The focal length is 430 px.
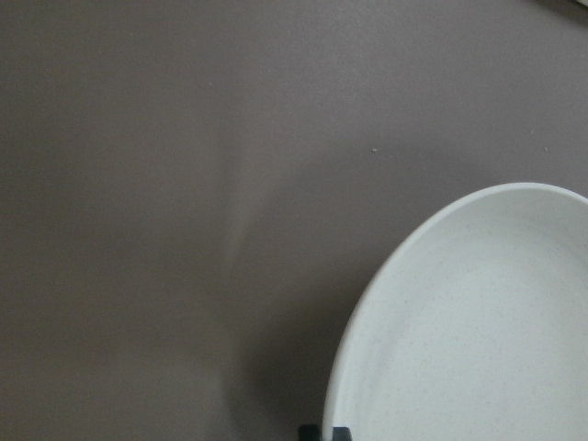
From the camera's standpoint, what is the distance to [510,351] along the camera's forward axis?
20.7 cm

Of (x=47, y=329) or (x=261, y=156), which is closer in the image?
(x=47, y=329)

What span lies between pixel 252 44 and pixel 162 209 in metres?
0.091

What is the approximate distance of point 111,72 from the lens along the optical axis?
0.187 m

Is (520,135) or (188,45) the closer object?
(188,45)

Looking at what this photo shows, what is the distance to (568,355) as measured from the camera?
21.6 centimetres

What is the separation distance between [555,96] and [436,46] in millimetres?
90

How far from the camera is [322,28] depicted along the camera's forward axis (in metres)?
0.221

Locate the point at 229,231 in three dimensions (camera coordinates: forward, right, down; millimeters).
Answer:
(200, -30, 4)

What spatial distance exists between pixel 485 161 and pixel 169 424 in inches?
8.53

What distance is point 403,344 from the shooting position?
7.42 inches

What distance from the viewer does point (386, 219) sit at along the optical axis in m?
0.226

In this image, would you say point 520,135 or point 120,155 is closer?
point 120,155

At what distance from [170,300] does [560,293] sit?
19.1cm

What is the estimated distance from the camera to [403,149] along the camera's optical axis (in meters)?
0.232

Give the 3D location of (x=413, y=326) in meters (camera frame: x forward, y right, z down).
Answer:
(0.191, 0.054, 0.047)

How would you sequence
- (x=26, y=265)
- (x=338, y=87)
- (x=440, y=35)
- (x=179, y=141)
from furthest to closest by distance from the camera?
1. (x=440, y=35)
2. (x=338, y=87)
3. (x=179, y=141)
4. (x=26, y=265)

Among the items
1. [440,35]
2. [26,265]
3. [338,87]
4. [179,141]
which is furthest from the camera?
[440,35]

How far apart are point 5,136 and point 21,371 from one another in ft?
0.313

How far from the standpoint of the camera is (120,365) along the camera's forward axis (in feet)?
0.597

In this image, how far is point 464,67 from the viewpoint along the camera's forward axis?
9.77 inches

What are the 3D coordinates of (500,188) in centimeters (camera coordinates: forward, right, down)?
(18.5, 8.9, -1.5)

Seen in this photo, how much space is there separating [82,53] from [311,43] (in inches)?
4.25
